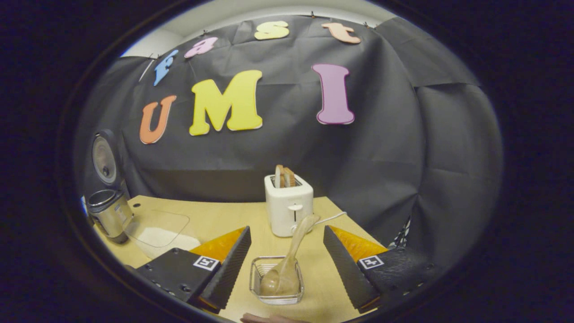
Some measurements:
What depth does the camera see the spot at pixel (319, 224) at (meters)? About 0.435 meters.
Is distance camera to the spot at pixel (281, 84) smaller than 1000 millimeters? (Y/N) Y.
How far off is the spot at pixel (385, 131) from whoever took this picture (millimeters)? About 489 millimeters.
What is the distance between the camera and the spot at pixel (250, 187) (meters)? About 0.618 meters.
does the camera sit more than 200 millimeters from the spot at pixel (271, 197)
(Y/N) Y.
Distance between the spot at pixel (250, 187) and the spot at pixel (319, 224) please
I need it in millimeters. About 337 millimeters.
